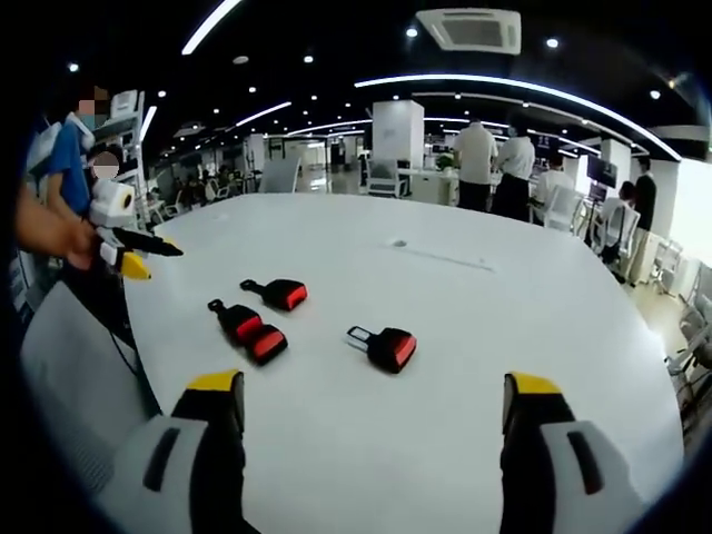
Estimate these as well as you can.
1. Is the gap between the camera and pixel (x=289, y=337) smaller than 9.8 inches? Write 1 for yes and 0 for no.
0
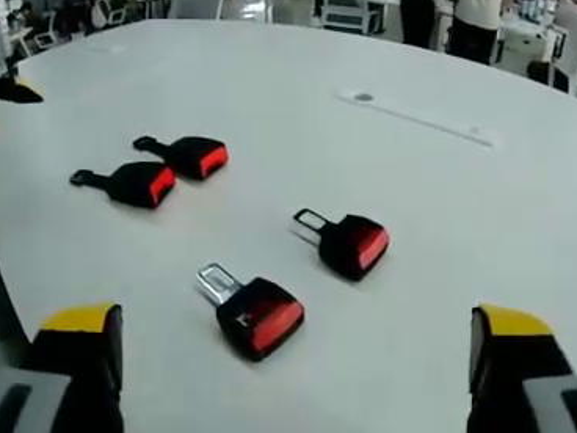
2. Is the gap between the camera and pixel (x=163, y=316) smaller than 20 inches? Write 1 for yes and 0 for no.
1
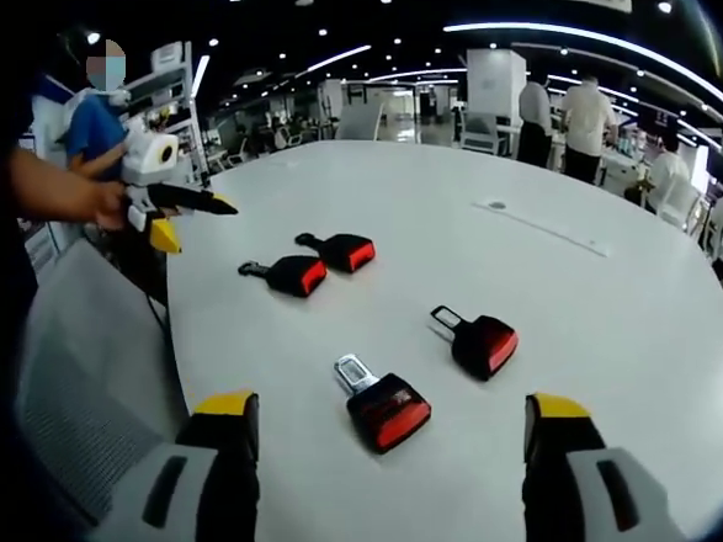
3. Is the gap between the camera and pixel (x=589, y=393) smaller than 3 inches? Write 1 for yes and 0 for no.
0
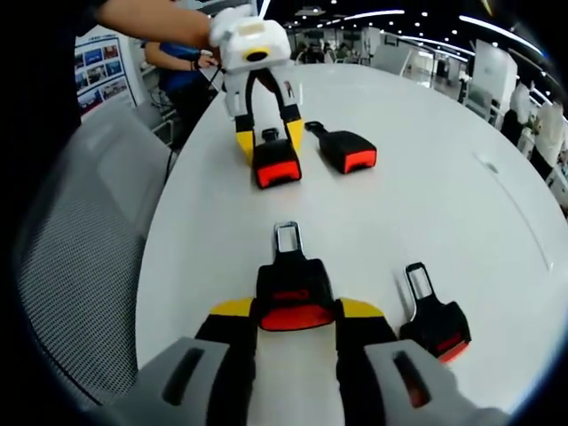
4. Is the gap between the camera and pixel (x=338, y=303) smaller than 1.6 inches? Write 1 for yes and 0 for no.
0
